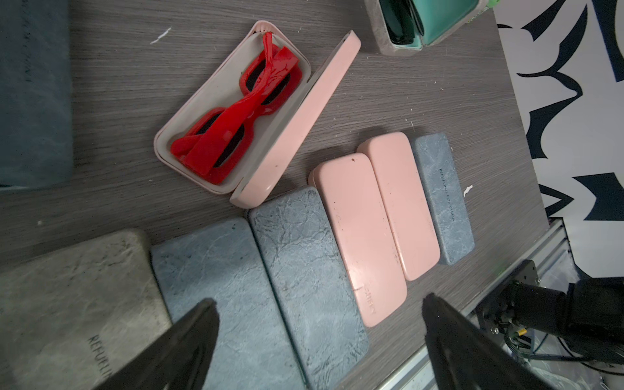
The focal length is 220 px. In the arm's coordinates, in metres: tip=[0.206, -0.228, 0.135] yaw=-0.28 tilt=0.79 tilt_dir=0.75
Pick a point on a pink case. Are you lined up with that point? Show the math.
Pink case: pixel (386, 149)
Going straight down, the gripper lands at: (266, 276)
Offset right in the image ≈ 0.135 m
Offset up in the image ≈ 0.119 m
Image right, in the arm's axes = (cos(yaw), sin(yaw)) = (cos(-0.28), sin(-0.28)) = (0.961, -0.276)
Image up, in the arm's axes = (-sin(yaw), cos(yaw)) = (0.276, 0.961)
Move = offset right · image right + offset up · image up = 0.135 · (0.961, -0.276) + 0.119 · (0.276, 0.961) = (0.163, 0.077) m
Target = tip + move = (0.206, -0.228) + (0.163, 0.077) = (0.369, -0.151) m
Length of the move = √(0.163² + 0.077²) = 0.180 m
Lined up (within 0.02 m)? 0.180 ≥ 0.02, so no
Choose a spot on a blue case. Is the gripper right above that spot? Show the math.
Blue case: pixel (291, 228)
Going straight down, the gripper lands at: (266, 276)
Offset right in the image ≈ 0.021 m
Offset up in the image ≈ 0.034 m
Image right, in the arm's axes = (cos(yaw), sin(yaw)) = (cos(-0.28), sin(-0.28)) = (0.961, -0.276)
Image up, in the arm's axes = (-sin(yaw), cos(yaw)) = (0.276, 0.961)
Move = offset right · image right + offset up · image up = 0.021 · (0.961, -0.276) + 0.034 · (0.276, 0.961) = (0.030, 0.027) m
Target = tip + move = (0.206, -0.228) + (0.030, 0.027) = (0.236, -0.201) m
Length of the move = √(0.030² + 0.027²) = 0.040 m
Lined up (within 0.02 m)? 0.040 ≥ 0.02, so no
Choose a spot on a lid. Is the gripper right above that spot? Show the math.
Lid: pixel (297, 118)
Going straight down, the gripper lands at: (266, 276)
Offset right in the image ≈ 0.005 m
Offset up in the image ≈ 0.102 m
Image right, in the arm's axes = (cos(yaw), sin(yaw)) = (cos(-0.28), sin(-0.28)) = (0.961, -0.276)
Image up, in the arm's axes = (-sin(yaw), cos(yaw)) = (0.276, 0.961)
Move = offset right · image right + offset up · image up = 0.005 · (0.961, -0.276) + 0.102 · (0.276, 0.961) = (0.033, 0.097) m
Target = tip + move = (0.206, -0.228) + (0.033, 0.097) = (0.239, -0.131) m
Length of the move = √(0.033² + 0.097²) = 0.102 m
Lined up (within 0.02 m)? 0.102 ≥ 0.02, so no
